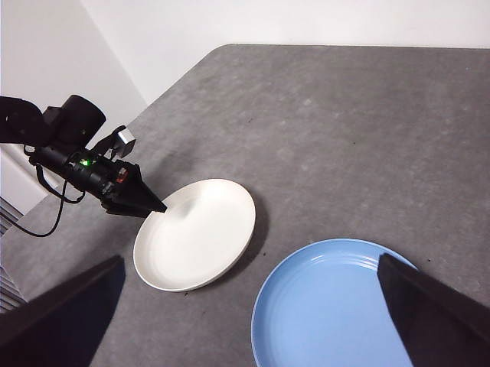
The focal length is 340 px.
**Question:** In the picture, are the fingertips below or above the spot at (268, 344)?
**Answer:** above

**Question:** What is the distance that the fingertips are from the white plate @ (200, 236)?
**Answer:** about 0.42 m

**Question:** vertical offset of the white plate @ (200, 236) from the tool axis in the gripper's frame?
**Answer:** 0.20 m down

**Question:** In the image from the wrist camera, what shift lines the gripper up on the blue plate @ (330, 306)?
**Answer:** 0.09 m to the right, then 0.21 m down

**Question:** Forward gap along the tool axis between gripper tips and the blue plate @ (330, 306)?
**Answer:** about 0.22 m

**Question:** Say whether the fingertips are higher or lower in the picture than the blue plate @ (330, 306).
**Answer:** higher

